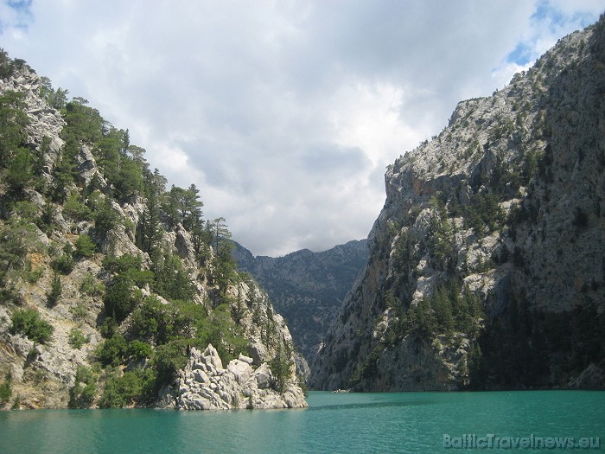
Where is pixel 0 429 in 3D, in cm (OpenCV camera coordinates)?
(-2318, 1552, 3659)

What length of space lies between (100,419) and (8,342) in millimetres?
17046

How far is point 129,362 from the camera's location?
65.4 m

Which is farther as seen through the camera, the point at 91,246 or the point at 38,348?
the point at 91,246

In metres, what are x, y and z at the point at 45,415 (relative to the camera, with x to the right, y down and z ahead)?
(-25.39, 18.61, 47.09)

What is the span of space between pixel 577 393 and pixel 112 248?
256ft

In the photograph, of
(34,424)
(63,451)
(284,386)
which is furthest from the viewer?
(284,386)

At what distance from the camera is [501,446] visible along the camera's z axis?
31344mm

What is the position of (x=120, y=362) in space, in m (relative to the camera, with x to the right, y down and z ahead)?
(-24.58, 18.33, 64.44)

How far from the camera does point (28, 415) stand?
46500 millimetres

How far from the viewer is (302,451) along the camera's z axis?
32094 millimetres

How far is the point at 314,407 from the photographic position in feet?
242

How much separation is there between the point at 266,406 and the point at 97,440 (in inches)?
1356

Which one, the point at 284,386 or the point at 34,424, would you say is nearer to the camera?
the point at 34,424

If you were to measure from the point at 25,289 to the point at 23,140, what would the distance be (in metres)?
29.1

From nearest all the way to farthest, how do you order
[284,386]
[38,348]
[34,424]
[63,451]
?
[63,451] → [34,424] → [38,348] → [284,386]

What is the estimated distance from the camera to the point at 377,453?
31.0 m

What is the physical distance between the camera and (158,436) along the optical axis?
121ft

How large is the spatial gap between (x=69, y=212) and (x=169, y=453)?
2282 inches

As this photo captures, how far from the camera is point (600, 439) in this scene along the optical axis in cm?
3097

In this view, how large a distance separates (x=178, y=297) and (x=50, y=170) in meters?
29.8

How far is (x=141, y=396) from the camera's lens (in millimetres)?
62625

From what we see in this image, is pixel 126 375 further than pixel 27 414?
Yes
